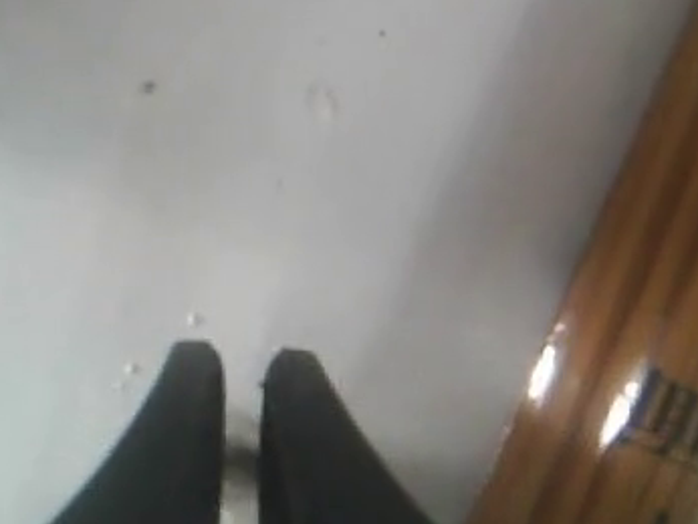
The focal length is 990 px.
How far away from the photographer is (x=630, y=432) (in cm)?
12.7

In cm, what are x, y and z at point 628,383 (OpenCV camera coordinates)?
(3.4, 1.5, 12.8)

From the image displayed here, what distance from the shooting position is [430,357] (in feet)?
0.48

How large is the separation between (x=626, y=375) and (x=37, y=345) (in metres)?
0.08

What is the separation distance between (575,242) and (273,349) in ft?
0.15

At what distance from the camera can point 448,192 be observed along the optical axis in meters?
0.14

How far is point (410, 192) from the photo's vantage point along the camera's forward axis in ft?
0.47

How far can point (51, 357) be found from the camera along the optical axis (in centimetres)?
13.8

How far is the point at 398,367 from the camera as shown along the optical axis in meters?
0.15

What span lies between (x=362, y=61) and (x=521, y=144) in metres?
0.03

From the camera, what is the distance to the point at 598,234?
136 mm

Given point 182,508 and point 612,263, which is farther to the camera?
point 612,263

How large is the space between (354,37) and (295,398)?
57 millimetres

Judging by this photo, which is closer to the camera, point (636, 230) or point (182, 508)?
point (182, 508)

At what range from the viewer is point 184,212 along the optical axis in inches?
5.47

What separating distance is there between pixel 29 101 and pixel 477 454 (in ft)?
0.27

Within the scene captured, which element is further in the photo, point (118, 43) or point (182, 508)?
point (118, 43)

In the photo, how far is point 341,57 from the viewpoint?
0.14m

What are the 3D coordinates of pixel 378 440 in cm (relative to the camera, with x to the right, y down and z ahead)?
(0.4, 2.6, 14.8)

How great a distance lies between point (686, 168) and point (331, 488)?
0.218 feet

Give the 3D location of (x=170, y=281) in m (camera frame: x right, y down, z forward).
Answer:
(-0.025, 0.003, 0.140)
